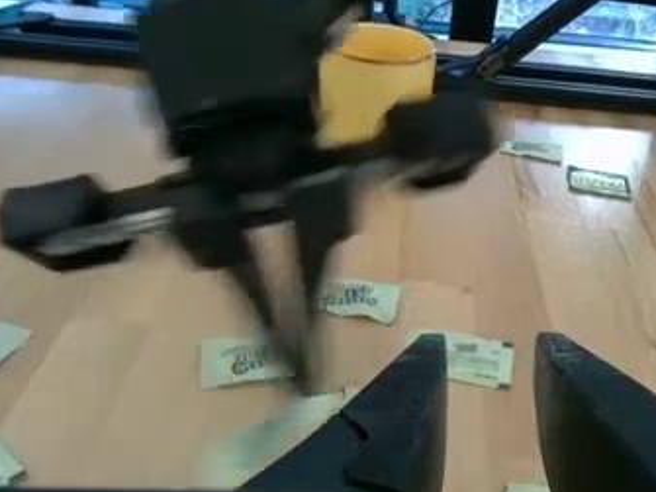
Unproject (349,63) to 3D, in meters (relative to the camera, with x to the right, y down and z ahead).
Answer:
(0.017, -0.129, 0.454)

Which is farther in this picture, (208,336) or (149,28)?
(208,336)

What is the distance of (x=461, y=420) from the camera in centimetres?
32.3

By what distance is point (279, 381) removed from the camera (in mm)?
345

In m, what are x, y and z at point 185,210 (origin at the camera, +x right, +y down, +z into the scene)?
(-0.051, -0.013, 0.240)

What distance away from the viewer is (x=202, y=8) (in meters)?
0.200

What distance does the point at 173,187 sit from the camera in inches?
9.76

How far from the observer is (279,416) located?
0.326 m

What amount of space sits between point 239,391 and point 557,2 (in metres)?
0.487

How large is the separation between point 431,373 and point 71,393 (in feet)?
0.972

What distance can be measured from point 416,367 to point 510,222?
0.409m

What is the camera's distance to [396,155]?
0.249 meters

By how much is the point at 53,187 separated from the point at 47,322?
0.545 feet

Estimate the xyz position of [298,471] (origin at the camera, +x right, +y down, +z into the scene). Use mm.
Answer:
(-3, 22, 61)

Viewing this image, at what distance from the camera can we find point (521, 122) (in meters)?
0.621

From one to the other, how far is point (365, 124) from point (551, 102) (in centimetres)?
28.1

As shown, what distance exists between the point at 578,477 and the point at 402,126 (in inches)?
6.99

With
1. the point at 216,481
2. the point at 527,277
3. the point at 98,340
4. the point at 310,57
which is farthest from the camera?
the point at 527,277

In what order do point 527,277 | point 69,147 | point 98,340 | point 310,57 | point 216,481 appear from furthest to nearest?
point 69,147 → point 527,277 → point 98,340 → point 216,481 → point 310,57

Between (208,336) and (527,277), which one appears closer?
(208,336)

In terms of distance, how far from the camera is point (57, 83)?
64.9 cm

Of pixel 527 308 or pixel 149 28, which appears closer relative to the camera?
pixel 149 28

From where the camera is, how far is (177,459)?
0.307 meters
